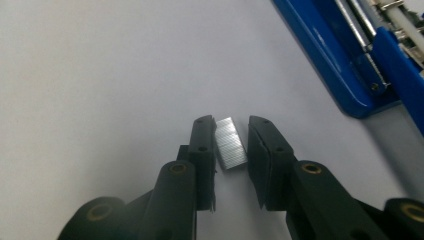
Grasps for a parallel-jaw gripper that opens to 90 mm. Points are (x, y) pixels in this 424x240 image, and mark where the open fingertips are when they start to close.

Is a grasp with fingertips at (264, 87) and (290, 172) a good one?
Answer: No

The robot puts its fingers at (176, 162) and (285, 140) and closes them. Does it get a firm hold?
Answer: Yes

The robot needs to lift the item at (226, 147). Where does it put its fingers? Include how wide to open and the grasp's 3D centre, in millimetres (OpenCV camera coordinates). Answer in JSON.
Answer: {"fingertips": [[195, 152], [261, 134]], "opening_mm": 35, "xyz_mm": [9, 12, 112]}

